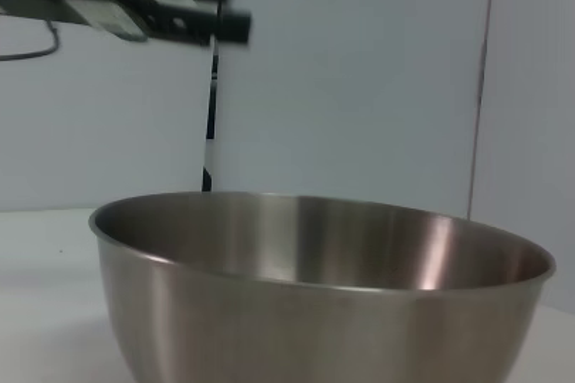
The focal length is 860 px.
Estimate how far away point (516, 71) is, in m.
0.682
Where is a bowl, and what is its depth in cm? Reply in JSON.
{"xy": [310, 329], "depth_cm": 32.2}
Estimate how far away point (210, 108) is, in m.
1.006
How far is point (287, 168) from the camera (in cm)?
91.0
